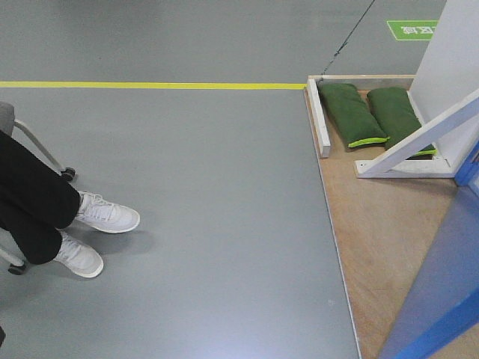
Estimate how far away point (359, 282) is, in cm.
134.2
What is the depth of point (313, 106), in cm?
188.5
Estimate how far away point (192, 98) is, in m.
2.044
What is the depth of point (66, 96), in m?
2.097
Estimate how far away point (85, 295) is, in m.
1.341
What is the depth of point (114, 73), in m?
2.167
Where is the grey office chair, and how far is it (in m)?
(9, 124), 1.278 m
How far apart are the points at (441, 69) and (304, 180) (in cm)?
78.9
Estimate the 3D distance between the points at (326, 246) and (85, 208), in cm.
91.2
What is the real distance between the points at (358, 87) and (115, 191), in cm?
138.4
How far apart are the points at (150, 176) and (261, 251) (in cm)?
62.1
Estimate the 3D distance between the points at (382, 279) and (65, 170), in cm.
139.9
